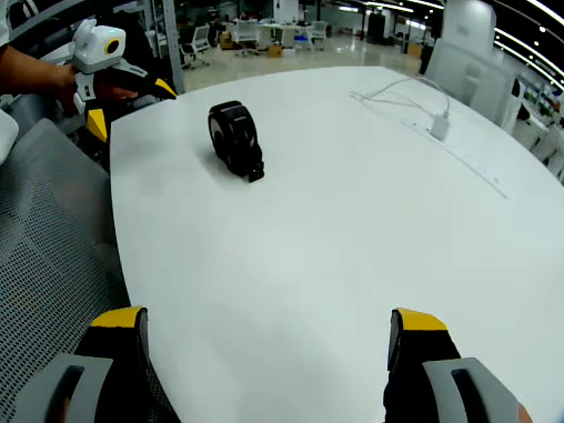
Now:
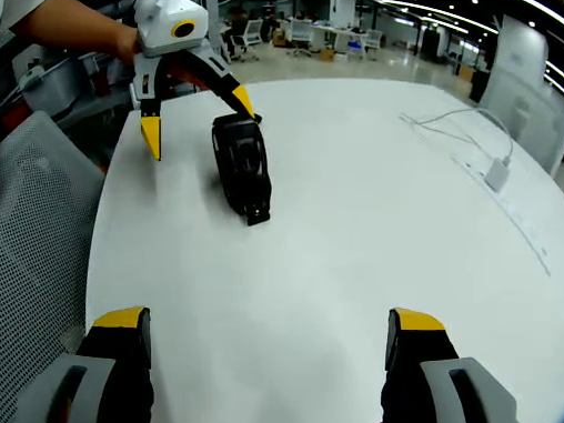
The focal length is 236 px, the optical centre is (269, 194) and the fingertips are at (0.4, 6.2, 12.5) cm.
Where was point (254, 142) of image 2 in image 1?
[247, 119]
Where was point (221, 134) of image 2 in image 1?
[220, 117]
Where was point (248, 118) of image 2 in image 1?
[237, 104]
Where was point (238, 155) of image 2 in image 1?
[237, 129]
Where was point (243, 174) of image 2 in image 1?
[241, 144]
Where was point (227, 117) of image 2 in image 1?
[221, 104]
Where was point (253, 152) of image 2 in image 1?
[248, 126]
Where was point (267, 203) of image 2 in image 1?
[261, 164]
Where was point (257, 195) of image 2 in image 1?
[252, 159]
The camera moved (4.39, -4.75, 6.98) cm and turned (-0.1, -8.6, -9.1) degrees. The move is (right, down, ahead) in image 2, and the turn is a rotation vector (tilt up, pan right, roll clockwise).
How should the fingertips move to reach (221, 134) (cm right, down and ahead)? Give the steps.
In image 1: (220, 117)
Lens distortion: small
Corrected for the turn = (220, 117) rotated by (0.1, 8.6, 9.1) degrees = (268, 114)
Shift in x = 268 - 221 = 47 px
Pixels from centre = 268 - 269 = -1 px
Depth = (focal length × move right - pixels from centre × move ahead) / shift = (236 × 4.39 - (-1) × 6.98) / 47 = (1036.04 - (-6.98)) / 47 = 1043.02 / 47 = 22.2 cm
Right of the camera ≈ -4.7 cm
Down from the camera ≈ -5.9 cm
Offset = (right, down, depth) - fingertips = (-4.7, -5.9, 22.2) - (0.4, 6.2, 12.5) = (-5.1, -12.1, 9.7) cm
Between the fingers? no
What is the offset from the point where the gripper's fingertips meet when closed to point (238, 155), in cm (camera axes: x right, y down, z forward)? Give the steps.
In image 1: (237, 129)
Lens distortion: small
Corrected for the turn = (237, 129) rotated by (0.1, 8.6, 9.1) degrees = (283, 128)
Shift in x = 283 - 238 = 45 px
Pixels from centre = 283 - 269 = 14 px
Depth = (focal length × move right - pixels from centre × move ahead) / shift = (236 × 4.39 - 14 × 6.98) / 45 = (1036.04 - 97.72) / 45 = 938.32 / 45 = 20.9 cm
Right of the camera = (x - centre x) × depth / focal length = (238 - 269) × 20.9 / 236 = -2.7 cm
Down from the camera = (y - centre y) × depth / focal length = (155 - 194) × 20.9 / 236 = -3.5 cm
Offset = (right, down, depth) - fingertips = (-2.7, -3.5, 20.9) - (0.4, 6.2, 12.5) = (-3.1, -9.7, 8.4) cm
Between the fingers? no
